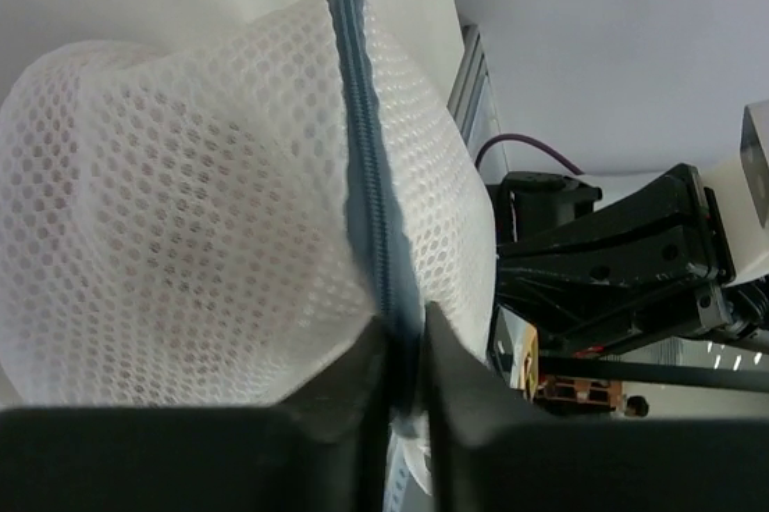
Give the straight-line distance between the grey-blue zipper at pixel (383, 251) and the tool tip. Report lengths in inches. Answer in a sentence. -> Distance from the claw tips to the grey-blue zipper at pixel (383, 251) is estimated at 1 inch.
